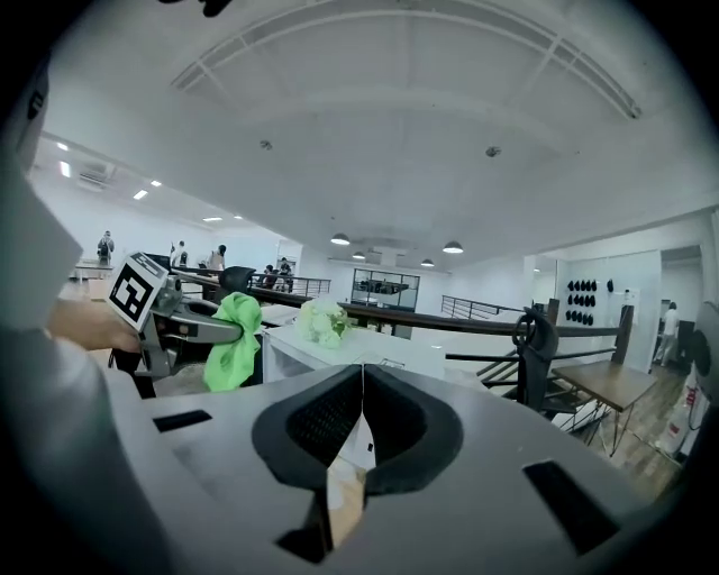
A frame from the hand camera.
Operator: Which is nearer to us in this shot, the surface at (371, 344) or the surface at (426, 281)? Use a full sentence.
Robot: Weighing the surface at (371, 344) against the surface at (426, 281) for camera distance, the nearer is the surface at (371, 344).
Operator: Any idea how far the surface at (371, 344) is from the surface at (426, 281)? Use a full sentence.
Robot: From the surface at (371, 344) to the surface at (426, 281) it is 7.08 meters.
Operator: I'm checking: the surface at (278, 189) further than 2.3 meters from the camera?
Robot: yes
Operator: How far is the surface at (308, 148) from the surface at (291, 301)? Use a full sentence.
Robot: The actual distance between the surface at (308, 148) and the surface at (291, 301) is close to 2.65 meters.
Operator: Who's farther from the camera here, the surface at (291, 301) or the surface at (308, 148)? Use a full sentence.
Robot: Of the surface at (291, 301) and the surface at (308, 148), the one sitting further away is the surface at (308, 148).
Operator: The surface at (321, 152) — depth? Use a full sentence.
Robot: From the viewpoint of this photo, the surface at (321, 152) is 2.42 meters away.
